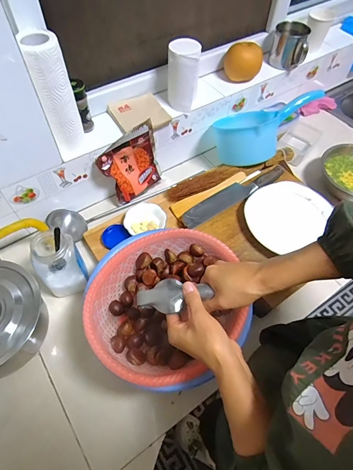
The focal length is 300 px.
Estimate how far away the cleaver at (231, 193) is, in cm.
70.5
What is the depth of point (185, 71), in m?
0.65
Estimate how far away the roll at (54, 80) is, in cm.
55.7
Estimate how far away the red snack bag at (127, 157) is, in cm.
71.4
